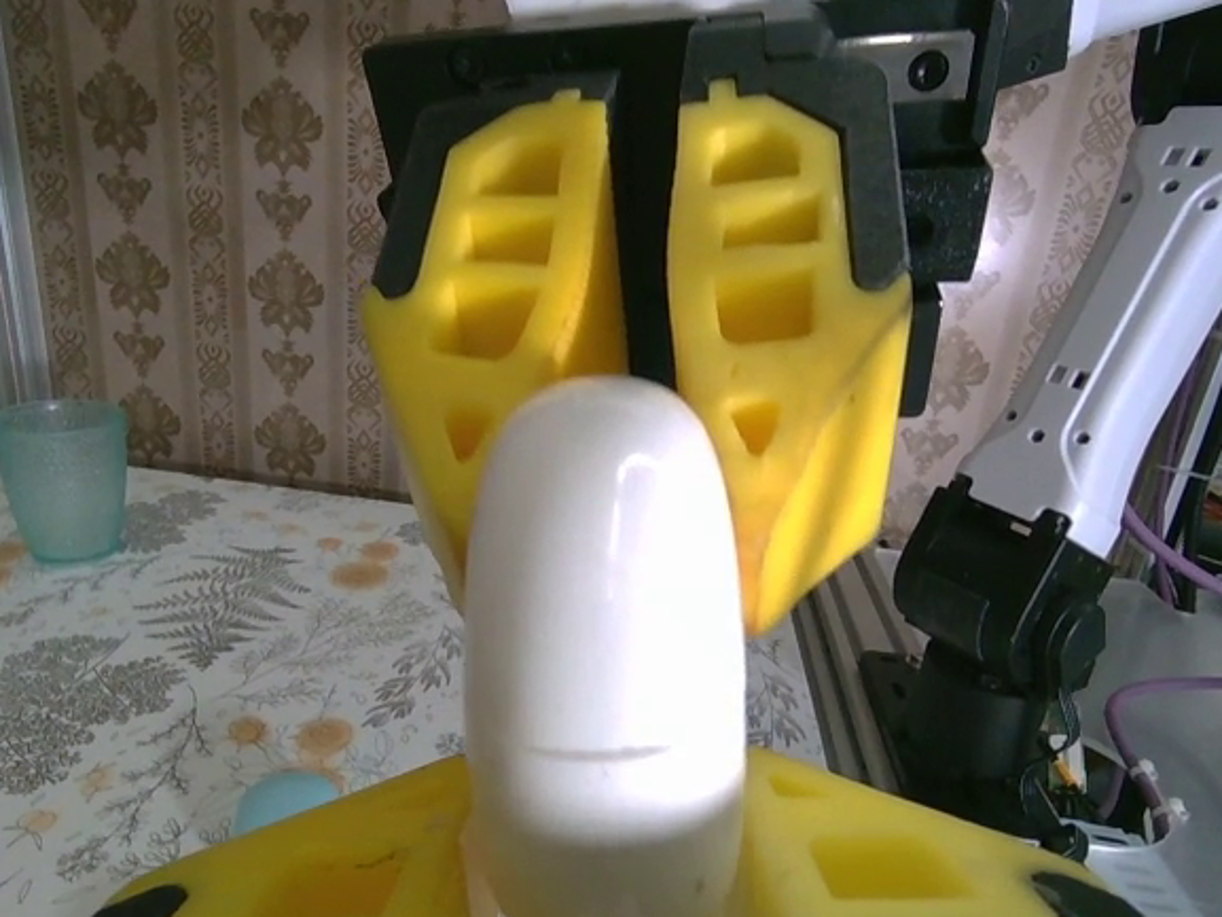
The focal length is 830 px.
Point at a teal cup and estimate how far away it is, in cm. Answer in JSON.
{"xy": [60, 445], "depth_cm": 51.8}
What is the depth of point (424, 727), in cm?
43.4
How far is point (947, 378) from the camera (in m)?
0.679
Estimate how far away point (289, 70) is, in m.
0.651
